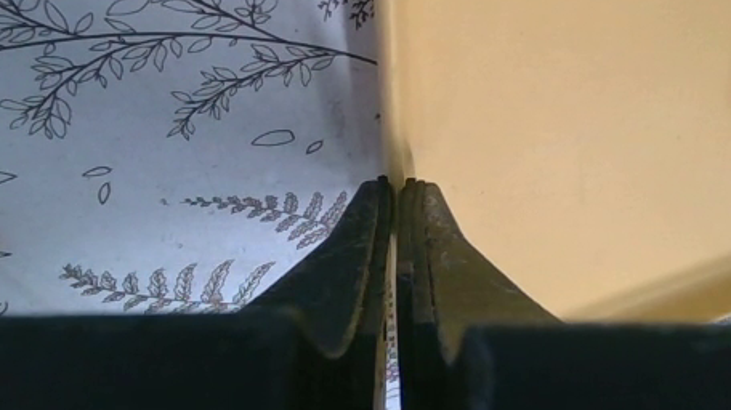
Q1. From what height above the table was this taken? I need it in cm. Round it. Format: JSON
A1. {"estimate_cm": 11}

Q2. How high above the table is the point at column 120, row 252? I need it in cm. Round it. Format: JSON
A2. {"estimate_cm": 0}

